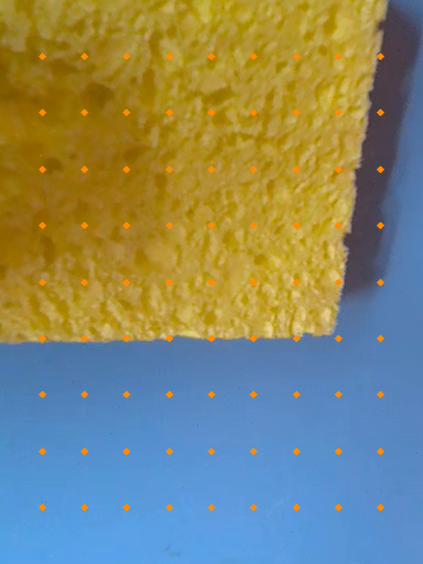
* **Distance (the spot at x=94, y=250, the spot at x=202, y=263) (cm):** 2
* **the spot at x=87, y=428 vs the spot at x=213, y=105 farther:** spot at x=87, y=428
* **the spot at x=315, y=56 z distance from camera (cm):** 10
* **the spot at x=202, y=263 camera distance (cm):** 11
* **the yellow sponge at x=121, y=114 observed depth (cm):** 9
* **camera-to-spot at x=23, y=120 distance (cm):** 9
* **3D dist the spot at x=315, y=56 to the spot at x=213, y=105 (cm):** 2
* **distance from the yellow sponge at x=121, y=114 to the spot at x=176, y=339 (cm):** 5
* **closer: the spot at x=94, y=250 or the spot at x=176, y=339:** spot at x=94, y=250
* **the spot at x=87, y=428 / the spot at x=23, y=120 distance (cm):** 7
